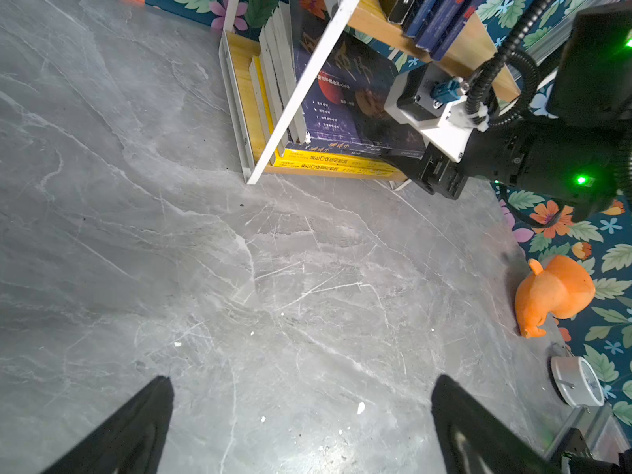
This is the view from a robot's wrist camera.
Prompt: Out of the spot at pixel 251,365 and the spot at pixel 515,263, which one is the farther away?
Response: The spot at pixel 515,263.

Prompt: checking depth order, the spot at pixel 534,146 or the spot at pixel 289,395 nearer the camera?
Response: The spot at pixel 534,146.

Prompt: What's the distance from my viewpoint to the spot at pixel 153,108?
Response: 300 mm.

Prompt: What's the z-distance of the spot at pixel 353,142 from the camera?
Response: 303 mm.

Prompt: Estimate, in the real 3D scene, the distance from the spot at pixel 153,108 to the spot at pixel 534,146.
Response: 384 mm.

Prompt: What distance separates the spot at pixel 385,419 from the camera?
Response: 319 mm.

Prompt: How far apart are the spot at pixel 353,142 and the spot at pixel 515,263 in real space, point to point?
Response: 579 mm.

